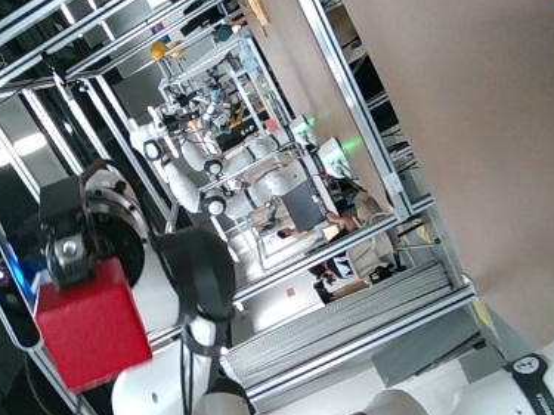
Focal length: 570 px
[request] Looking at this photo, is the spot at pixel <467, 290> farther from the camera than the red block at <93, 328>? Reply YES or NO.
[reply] YES
